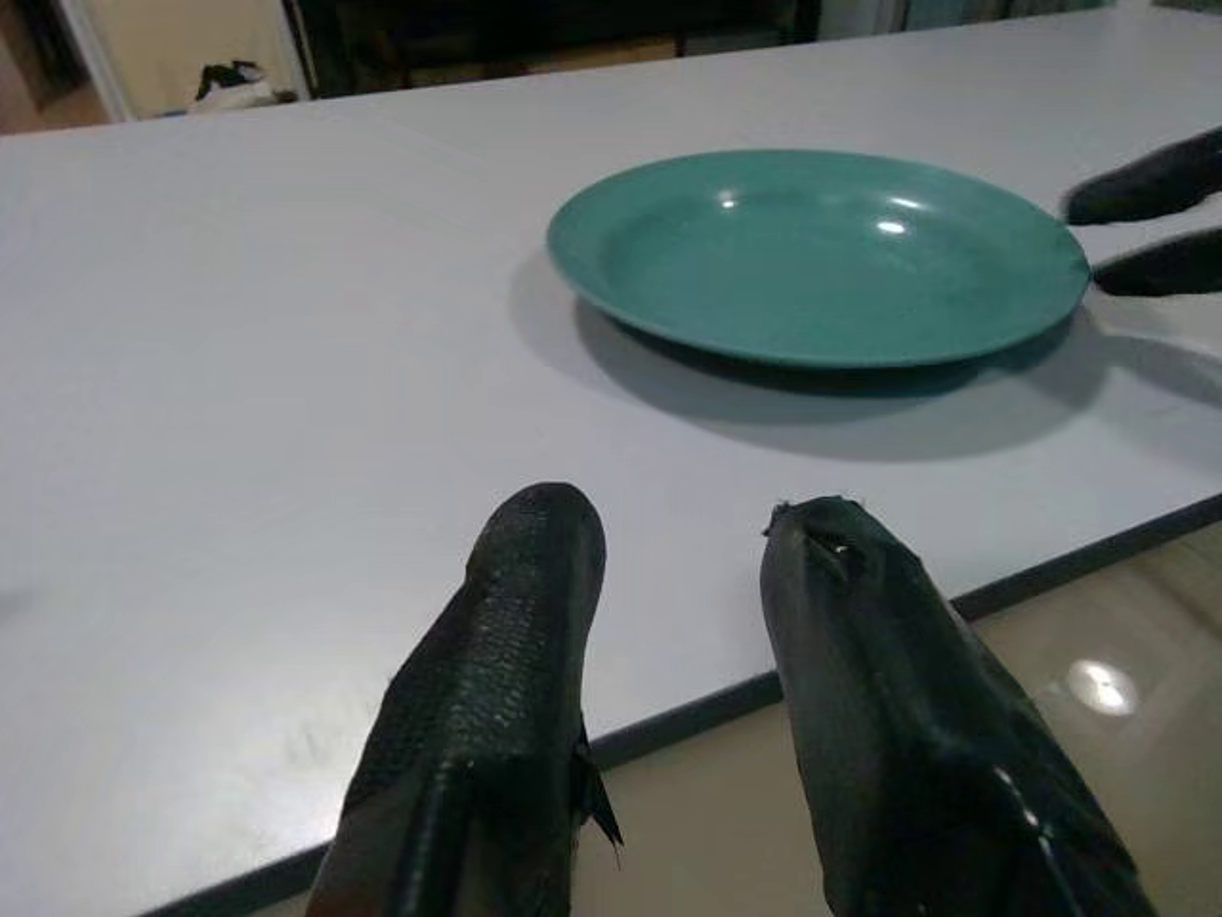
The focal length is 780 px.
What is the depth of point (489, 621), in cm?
6.8
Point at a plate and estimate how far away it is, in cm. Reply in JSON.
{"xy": [854, 276], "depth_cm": 35.2}
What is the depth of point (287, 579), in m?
0.229
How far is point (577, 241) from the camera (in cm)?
33.2
